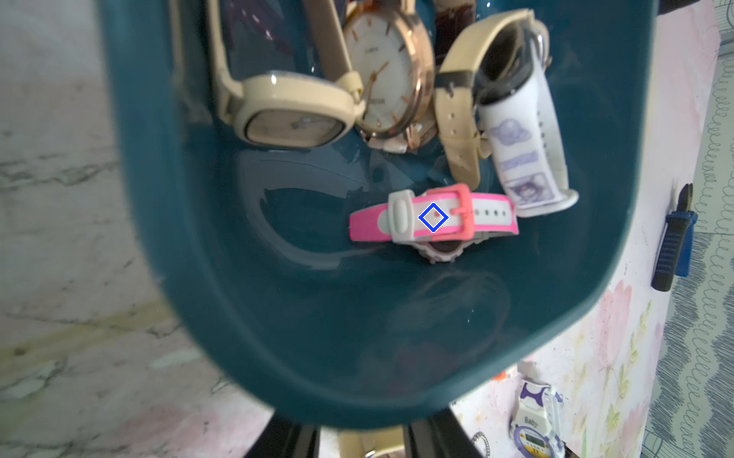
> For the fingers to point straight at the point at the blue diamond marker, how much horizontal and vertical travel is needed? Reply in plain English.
Approximately 2.5cm to the right and 4.9cm up.
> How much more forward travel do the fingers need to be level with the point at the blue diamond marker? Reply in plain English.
About 2.0cm along the axis.
